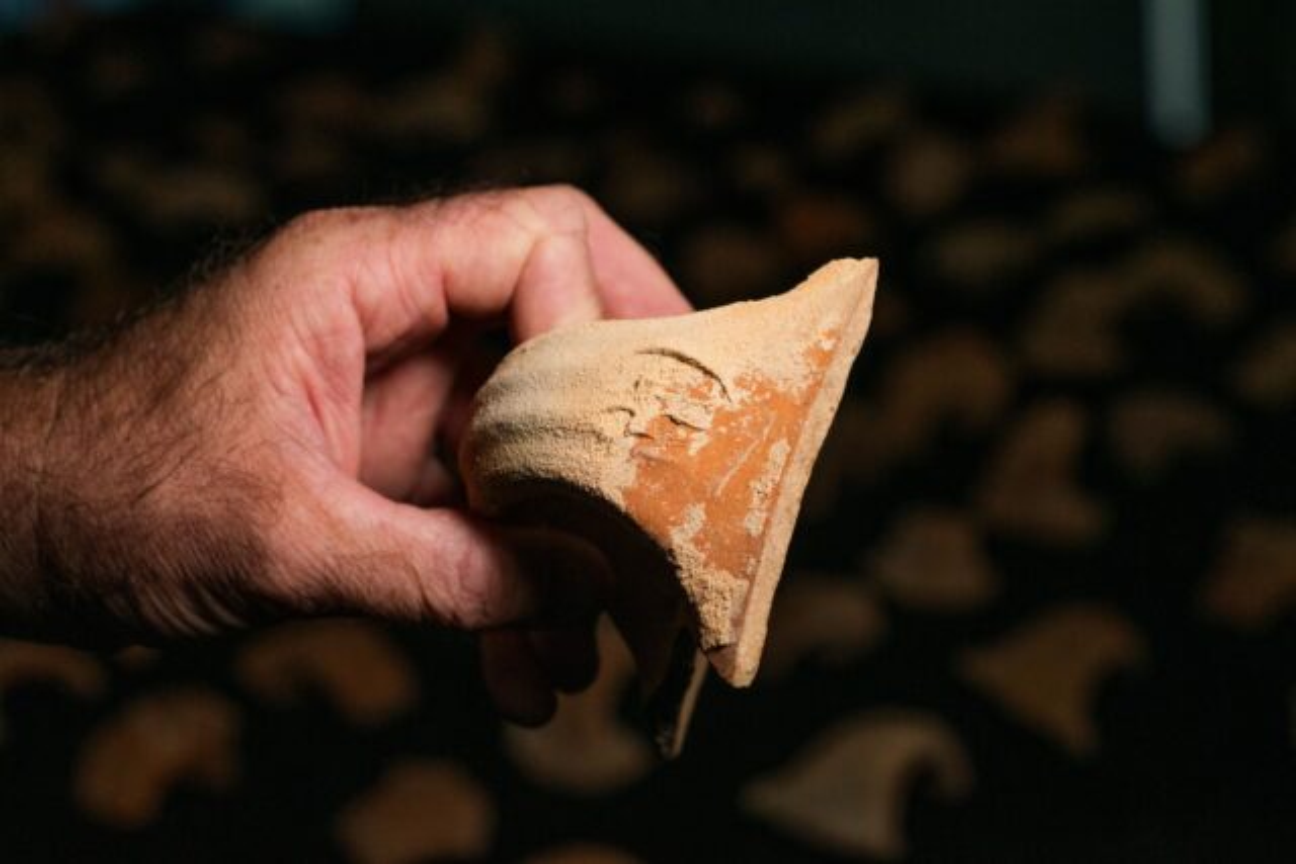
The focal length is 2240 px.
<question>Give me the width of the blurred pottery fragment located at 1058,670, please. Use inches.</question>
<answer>Around 2.5 inches, I'd say.</answer>
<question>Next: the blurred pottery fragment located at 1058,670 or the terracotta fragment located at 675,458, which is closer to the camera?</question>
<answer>The terracotta fragment is closer to the camera.</answer>
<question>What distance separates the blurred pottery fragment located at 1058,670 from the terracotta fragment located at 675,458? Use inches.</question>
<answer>It comes to 14.9 inches.</answer>
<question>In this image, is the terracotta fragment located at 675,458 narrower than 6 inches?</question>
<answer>yes</answer>
